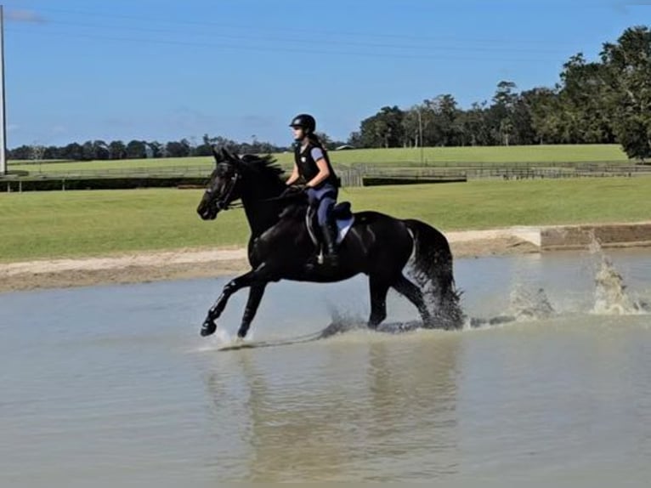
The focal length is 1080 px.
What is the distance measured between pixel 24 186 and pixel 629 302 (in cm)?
5695

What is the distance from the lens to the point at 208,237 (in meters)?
26.7

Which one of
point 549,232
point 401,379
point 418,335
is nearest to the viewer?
point 401,379

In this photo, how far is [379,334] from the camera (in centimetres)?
1169

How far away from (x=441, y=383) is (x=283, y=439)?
2084mm

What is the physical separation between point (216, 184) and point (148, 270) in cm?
957

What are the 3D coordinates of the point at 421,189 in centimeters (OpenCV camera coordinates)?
(421, -239, 4716)

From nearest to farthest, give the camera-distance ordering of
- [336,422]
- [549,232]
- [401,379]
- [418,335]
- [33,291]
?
[336,422] < [401,379] < [418,335] < [33,291] < [549,232]

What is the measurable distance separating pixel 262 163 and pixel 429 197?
28.1 m

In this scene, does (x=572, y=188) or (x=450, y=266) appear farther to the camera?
(x=572, y=188)

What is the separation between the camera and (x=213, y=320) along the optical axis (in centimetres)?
1124

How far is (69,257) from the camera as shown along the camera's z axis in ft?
75.3

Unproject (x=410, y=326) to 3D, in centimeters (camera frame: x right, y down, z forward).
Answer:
(95, 93, 1212)

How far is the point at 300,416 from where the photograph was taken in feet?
25.6

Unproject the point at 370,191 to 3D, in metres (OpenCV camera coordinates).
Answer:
(1.94, -2.23, 46.12)

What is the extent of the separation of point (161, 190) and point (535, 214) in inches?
1220

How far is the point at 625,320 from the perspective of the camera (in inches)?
480

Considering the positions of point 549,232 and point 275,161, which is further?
point 549,232

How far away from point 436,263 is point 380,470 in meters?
6.07

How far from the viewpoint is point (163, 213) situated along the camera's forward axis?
33.9 m

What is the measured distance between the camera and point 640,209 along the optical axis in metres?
30.7

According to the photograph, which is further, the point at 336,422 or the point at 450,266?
the point at 450,266

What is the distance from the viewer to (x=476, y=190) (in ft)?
141
